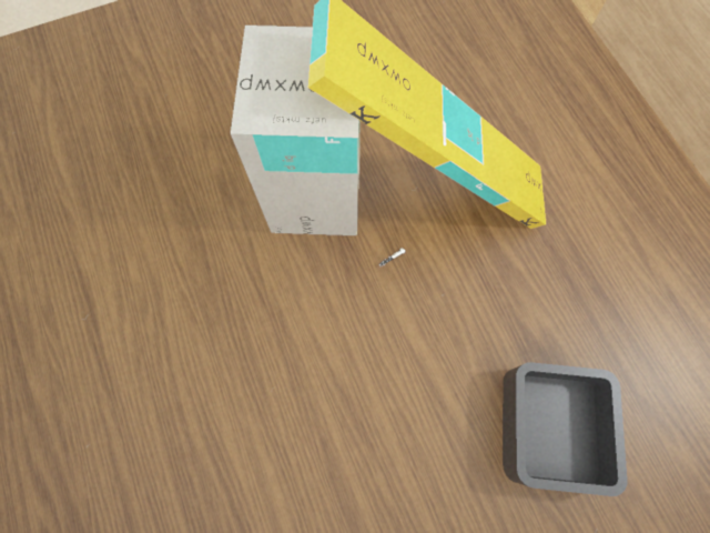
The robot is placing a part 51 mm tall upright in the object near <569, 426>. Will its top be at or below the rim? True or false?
False
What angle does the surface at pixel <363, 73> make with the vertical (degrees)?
45
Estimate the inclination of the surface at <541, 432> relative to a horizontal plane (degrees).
0
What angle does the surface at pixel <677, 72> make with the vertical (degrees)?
0
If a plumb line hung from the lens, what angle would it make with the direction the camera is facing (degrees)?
19
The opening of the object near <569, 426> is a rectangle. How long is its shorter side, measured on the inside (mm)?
54
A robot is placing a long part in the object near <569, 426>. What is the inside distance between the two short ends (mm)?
62
